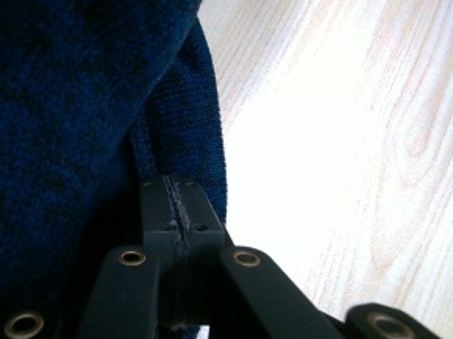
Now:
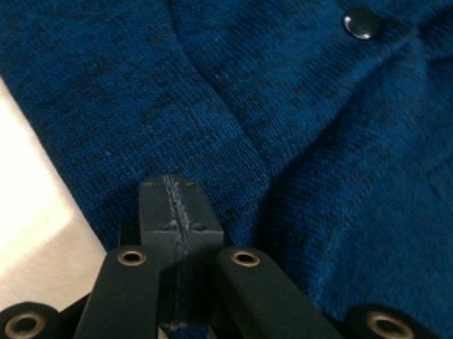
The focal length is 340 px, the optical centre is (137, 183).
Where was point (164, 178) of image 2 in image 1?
on the gripper
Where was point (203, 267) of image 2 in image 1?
on the gripper
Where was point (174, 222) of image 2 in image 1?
on the gripper
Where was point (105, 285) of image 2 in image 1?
on the gripper
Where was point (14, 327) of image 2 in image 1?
on the gripper
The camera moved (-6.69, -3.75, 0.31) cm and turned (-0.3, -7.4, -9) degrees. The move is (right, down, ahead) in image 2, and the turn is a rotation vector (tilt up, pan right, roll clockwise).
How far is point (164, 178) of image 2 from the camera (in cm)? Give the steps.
In image 1: it moves with the camera, so can't triangulate
Depth by eye ≈ 9.4 cm
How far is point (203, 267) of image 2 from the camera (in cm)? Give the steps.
In image 1: it moves with the camera, so can't triangulate
Depth by eye ≈ 7.7 cm
